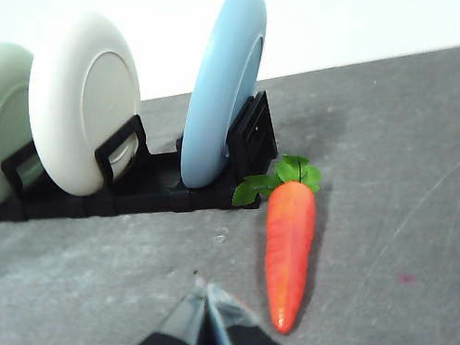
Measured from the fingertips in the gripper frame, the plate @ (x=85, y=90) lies 117 mm to the left, 35 mm up and 305 mm forward.
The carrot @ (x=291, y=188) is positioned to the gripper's right.
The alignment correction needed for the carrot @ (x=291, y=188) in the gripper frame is 71 mm to the right and 35 mm down.
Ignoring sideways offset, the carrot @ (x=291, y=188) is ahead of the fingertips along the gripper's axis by 217 mm.
